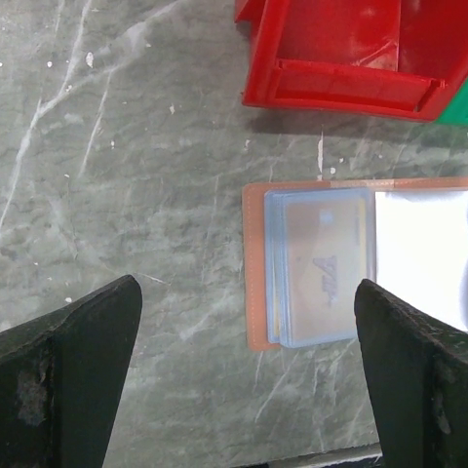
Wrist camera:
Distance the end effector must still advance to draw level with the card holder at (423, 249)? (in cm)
8.5 cm

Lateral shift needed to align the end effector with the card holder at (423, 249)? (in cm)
right by 10.9 cm

